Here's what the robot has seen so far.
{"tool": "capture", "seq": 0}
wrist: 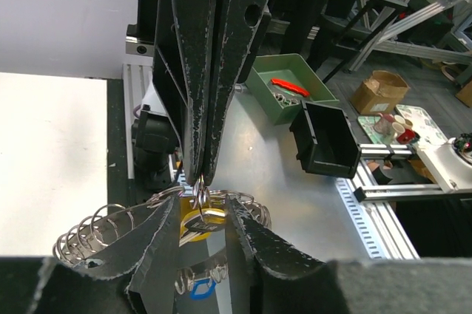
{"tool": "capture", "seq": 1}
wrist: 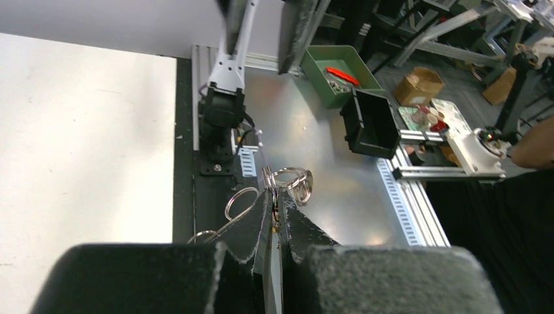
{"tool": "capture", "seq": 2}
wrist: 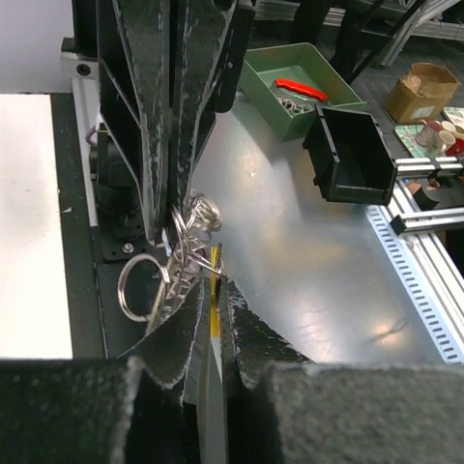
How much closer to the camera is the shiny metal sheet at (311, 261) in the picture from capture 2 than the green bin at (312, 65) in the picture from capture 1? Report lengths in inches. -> 6.3 inches
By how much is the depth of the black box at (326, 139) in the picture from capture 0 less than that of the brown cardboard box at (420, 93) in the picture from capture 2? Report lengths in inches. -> 56.5 inches
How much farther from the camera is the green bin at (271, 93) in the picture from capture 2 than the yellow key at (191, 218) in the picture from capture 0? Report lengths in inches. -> 23.7 inches
